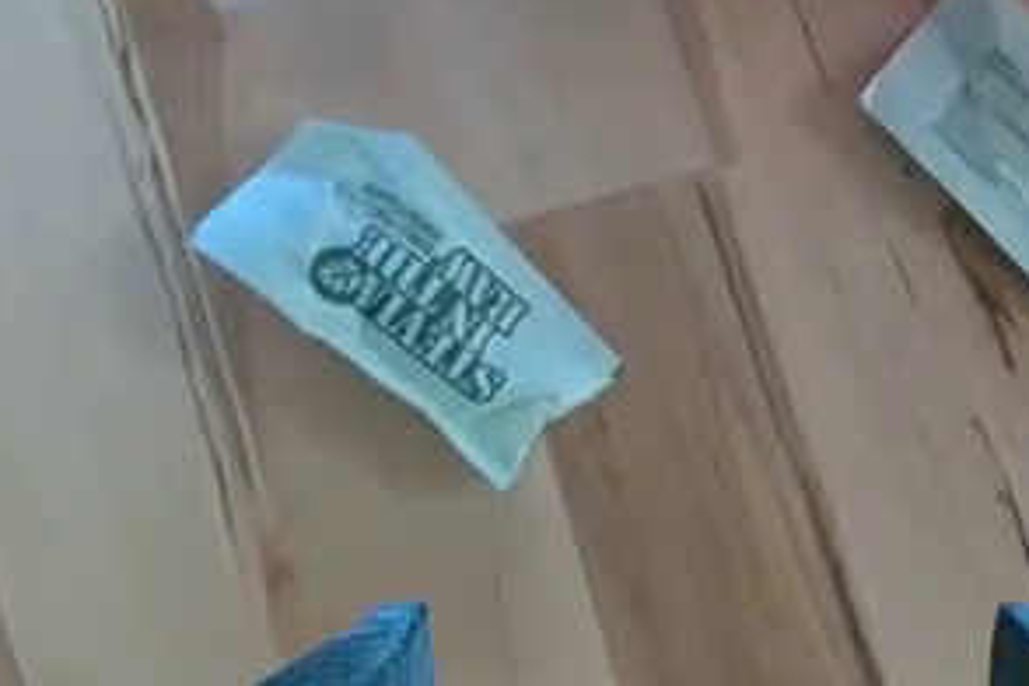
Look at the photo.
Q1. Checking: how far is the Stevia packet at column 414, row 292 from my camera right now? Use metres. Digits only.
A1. 0.172

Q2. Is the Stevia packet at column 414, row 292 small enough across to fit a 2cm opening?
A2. no

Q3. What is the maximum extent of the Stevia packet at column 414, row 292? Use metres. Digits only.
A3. 0.059

